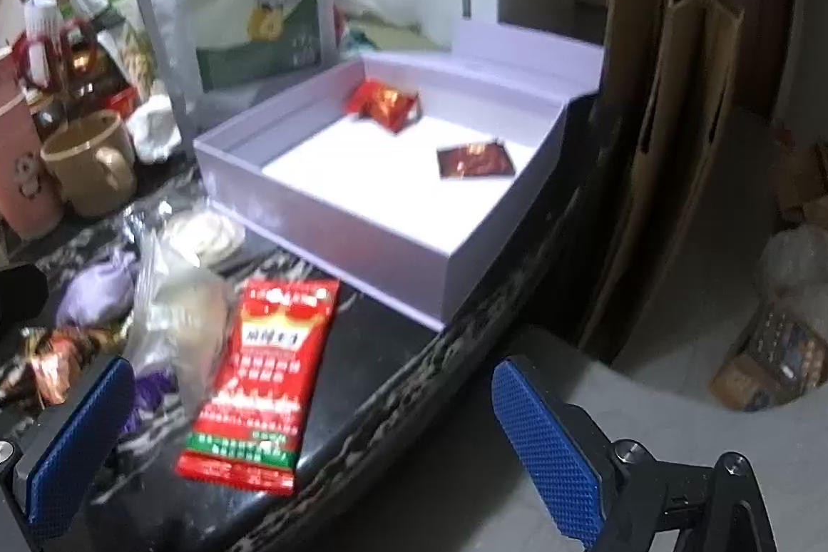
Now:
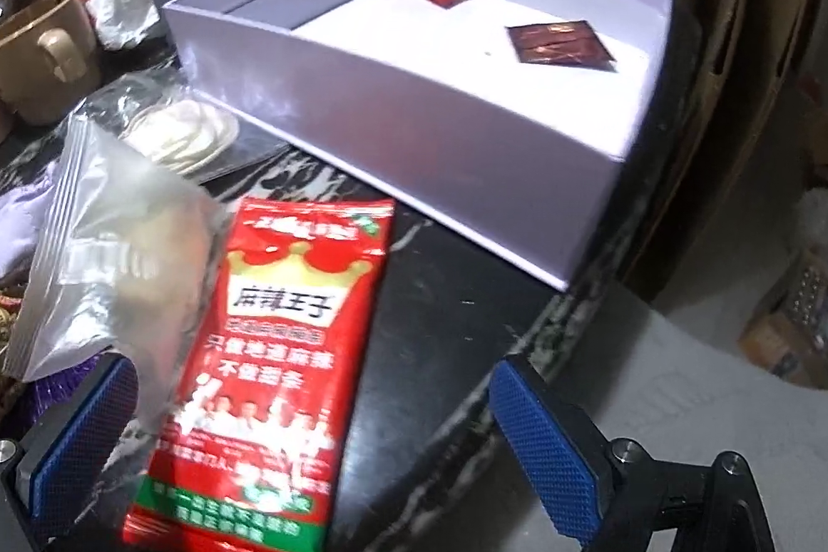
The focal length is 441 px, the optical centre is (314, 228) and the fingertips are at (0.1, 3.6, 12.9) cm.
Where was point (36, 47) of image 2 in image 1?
[94, 160]
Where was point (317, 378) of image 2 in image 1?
[292, 376]
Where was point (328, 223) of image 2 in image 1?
[300, 294]
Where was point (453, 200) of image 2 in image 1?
[375, 281]
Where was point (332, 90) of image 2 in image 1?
[305, 215]
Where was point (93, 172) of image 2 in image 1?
[159, 266]
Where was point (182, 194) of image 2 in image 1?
[212, 281]
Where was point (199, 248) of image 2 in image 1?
[222, 312]
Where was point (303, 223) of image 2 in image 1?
[285, 294]
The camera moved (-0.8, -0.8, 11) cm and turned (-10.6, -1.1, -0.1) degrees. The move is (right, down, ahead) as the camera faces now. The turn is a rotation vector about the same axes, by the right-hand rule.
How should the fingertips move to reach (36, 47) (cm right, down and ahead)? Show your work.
Match in image 1: (94, 160)
Lens distortion: too large to triangulate
Estimated depth ≈ 21.7 cm
Right of the camera ≈ -17.3 cm
Down from the camera ≈ -11.3 cm
Offset = (right, down, depth) - fingertips = (-17.3, -11.3, 21.7) - (0.1, 3.6, 12.9) = (-17.4, -14.9, 8.8) cm
Between the fingers? no
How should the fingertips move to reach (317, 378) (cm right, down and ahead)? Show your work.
Match in image 1: (292, 376)
Lens distortion: small
Without the rotation = (292, 376) rotated by (10.6, 1.1, 0.1) degrees = (301, 289)
Parallax in y = 289 - 378 = -89 px
Pixels from centre = 289 - 228 = 61 px
Depth = (focal length * move down - pixels from centre * move ahead) / parallax = (441 * (-0.8) - 61 * 11) / (-89) = (-352.8 - 671) / (-89) = -1023.8 / (-89) = 11.5 cm
Right of the camera ≈ 0.1 cm
Down from the camera ≈ 4.1 cm
Offset = (right, down, depth) - fingertips = (0.1, 4.1, 11.5) - (0.1, 3.6, 12.9) = (0.0, 0.5, -1.4) cm
Between the fingers? yes
